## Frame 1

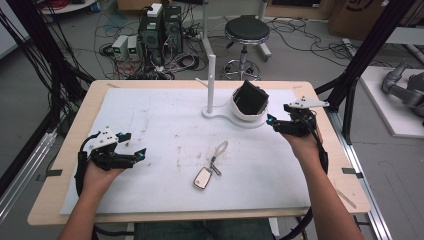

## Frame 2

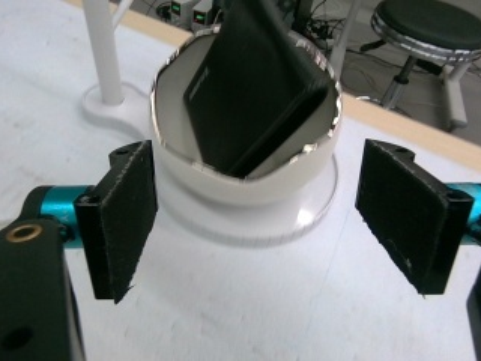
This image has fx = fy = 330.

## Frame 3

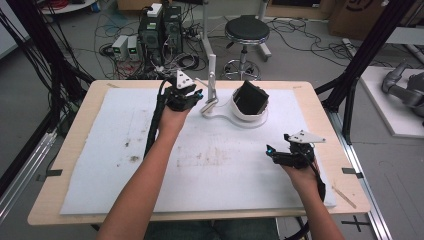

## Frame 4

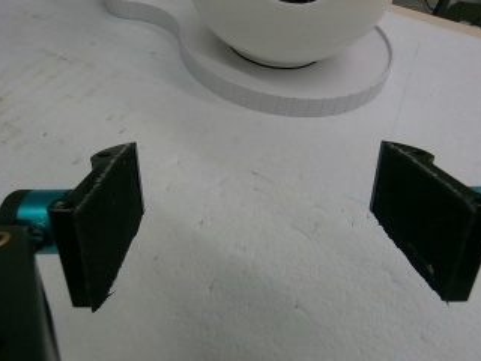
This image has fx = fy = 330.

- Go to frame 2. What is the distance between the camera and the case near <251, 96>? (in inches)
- approx. 7.8 inches
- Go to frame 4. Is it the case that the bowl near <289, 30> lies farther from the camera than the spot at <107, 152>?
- yes
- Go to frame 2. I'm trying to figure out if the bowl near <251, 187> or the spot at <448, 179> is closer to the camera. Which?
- the bowl near <251, 187>
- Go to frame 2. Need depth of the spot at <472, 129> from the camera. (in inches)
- approx. 59.3 inches
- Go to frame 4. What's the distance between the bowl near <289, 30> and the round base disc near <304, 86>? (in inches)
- approx. 1.7 inches
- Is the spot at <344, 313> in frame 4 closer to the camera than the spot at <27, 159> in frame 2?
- yes
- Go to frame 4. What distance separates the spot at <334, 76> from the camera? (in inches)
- approx. 9.1 inches
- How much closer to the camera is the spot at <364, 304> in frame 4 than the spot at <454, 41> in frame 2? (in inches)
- 28.0 inches
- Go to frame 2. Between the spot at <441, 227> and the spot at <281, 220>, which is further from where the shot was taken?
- the spot at <281, 220>
